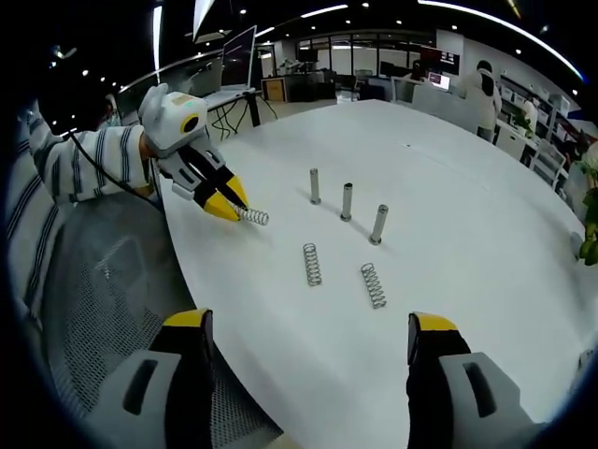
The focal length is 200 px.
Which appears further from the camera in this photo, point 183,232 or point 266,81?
point 266,81

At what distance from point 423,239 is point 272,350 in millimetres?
241

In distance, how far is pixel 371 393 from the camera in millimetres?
130

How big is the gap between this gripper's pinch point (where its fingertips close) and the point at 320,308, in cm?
7.7

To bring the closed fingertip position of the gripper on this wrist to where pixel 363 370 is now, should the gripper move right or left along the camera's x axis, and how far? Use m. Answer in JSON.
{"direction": "right", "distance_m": 0.050}

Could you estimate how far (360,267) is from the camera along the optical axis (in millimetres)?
230

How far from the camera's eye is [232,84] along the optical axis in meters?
0.57

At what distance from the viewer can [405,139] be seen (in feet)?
1.63

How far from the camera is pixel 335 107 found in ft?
2.61

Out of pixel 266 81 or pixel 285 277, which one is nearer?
pixel 285 277

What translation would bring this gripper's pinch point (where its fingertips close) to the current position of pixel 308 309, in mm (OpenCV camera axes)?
(-2, 24, 73)

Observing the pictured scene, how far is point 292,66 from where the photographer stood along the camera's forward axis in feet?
12.69

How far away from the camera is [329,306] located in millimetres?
199

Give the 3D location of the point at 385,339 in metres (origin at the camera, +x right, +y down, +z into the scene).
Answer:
(0.079, 0.111, 0.167)

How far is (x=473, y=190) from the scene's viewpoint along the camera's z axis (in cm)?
32.4

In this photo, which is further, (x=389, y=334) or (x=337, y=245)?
(x=337, y=245)

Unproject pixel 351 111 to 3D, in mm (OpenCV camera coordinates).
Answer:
(190, -496, 720)

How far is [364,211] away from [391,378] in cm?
23.1

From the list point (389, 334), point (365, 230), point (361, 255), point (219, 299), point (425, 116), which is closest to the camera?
point (389, 334)

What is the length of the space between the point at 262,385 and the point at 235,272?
0.14m

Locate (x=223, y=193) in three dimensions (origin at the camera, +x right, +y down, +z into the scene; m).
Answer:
(-0.113, -0.048, 0.249)

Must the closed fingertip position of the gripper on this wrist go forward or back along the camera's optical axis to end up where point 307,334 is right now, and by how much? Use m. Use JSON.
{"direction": "forward", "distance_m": 0.054}

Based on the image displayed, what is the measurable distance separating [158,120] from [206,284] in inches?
8.18

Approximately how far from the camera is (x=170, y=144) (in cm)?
17.1

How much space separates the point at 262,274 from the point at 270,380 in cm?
12.5

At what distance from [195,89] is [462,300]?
6022mm

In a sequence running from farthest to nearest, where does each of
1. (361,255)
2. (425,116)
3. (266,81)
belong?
(266,81)
(425,116)
(361,255)
